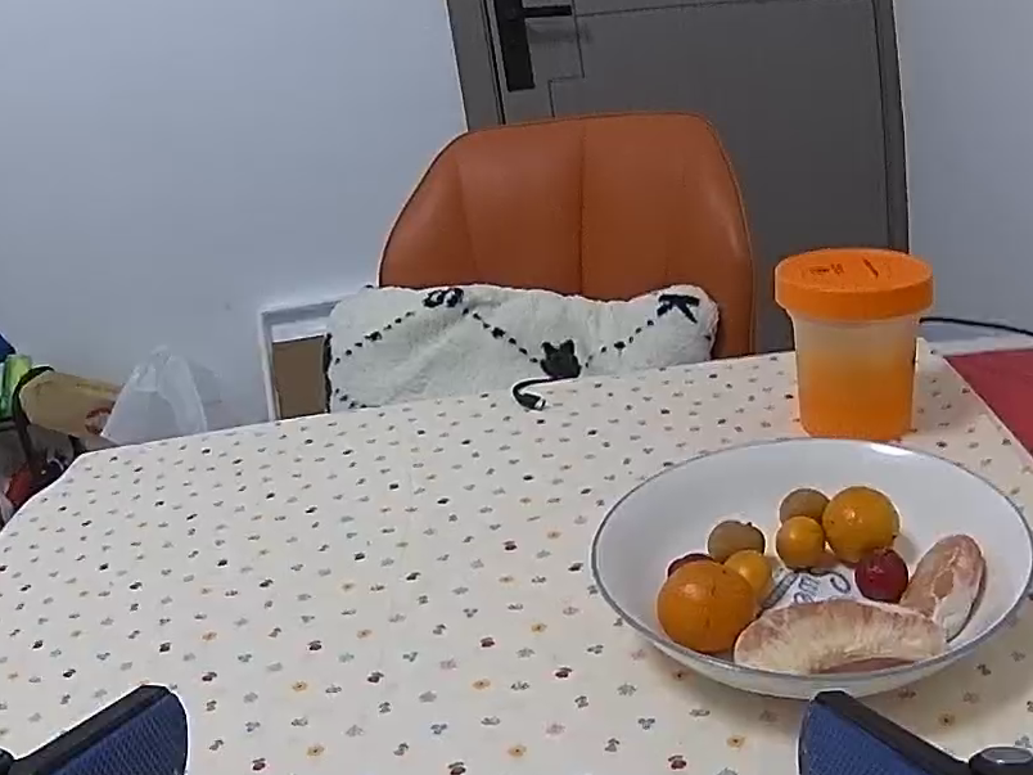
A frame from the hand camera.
Does the small orange at (706, 605) surpass 9 centimetres in width? Answer yes or no. -> No.
